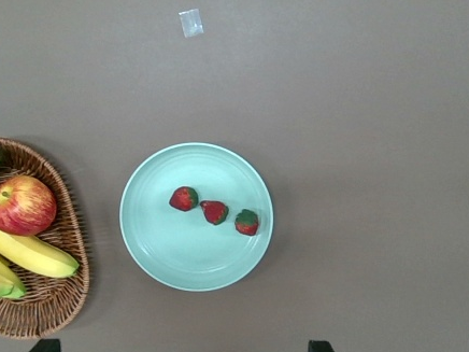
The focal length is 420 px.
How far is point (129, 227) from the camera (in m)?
0.548
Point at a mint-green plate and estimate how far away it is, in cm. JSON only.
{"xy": [190, 254], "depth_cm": 56.6}
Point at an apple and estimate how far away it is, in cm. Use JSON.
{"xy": [20, 209], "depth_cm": 48.8}
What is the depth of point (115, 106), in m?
0.535
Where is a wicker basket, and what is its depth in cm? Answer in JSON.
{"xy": [52, 303], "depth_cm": 58.2}
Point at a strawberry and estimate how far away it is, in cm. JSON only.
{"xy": [183, 198], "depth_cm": 52.2}
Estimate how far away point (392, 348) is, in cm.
59.0
